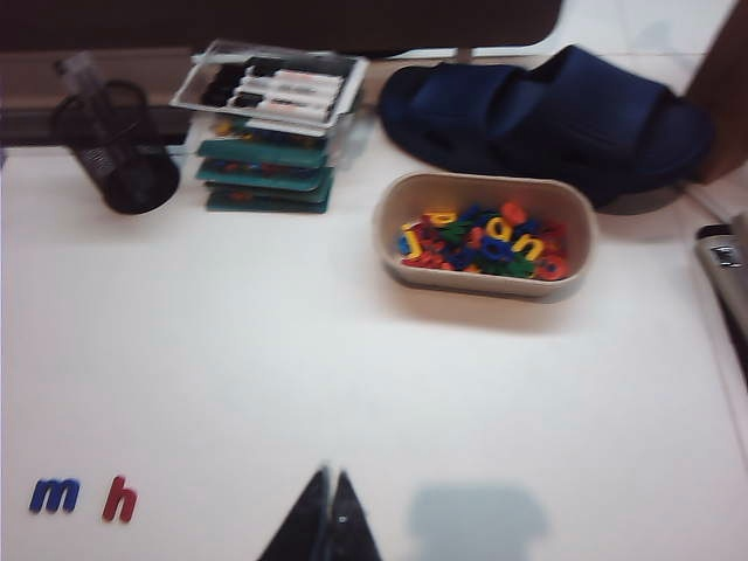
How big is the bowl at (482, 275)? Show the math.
True size: about 18.7 cm
Edge pixels: (377, 224), (593, 246)
Size in the image = sqrt((593 - 377)^2 + (246 - 224)^2) = 217 px
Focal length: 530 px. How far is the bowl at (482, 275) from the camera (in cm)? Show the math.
Depth = focal length * true size / size in the image = 530 * 18.7 / 217 = 45.7 cm
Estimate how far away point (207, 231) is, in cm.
54.6
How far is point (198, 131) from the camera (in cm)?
59.7
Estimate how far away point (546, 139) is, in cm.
47.7
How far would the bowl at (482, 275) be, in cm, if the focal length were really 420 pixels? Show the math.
Depth = focal length * true size / size in the image = 420 * 18.7 / 217 = 36.2 cm
